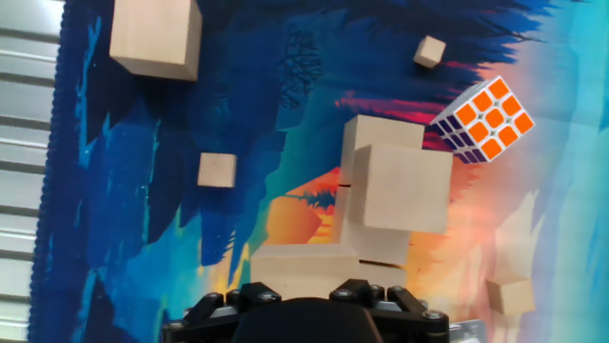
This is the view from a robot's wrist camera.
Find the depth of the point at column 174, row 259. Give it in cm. 40.6
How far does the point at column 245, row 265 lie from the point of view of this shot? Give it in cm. 41.1
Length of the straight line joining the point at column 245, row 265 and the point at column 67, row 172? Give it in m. 0.186
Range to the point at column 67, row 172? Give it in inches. 15.7
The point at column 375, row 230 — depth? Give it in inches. 14.3
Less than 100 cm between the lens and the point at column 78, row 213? yes
